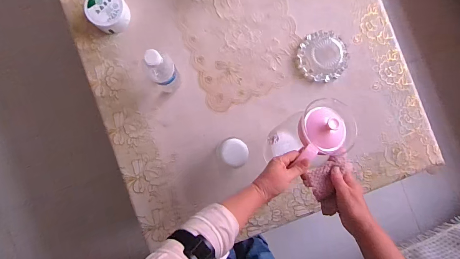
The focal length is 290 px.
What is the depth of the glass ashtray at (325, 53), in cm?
75.5
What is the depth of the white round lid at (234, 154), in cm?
64.5
